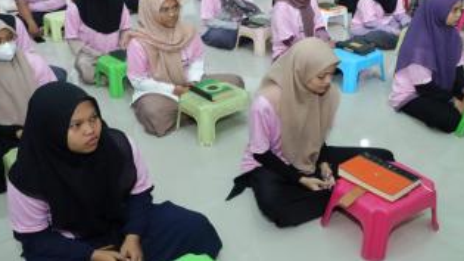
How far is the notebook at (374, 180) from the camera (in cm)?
221.1
